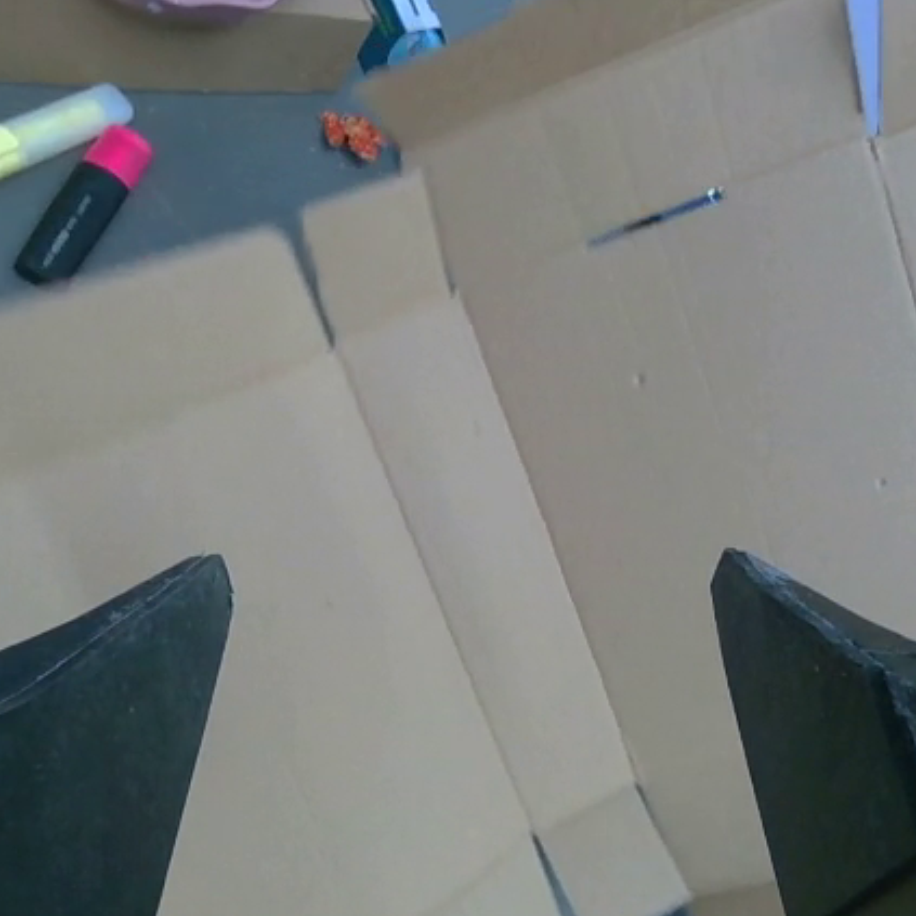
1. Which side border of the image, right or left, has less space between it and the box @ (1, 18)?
left
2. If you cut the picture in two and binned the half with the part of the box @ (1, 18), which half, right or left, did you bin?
left
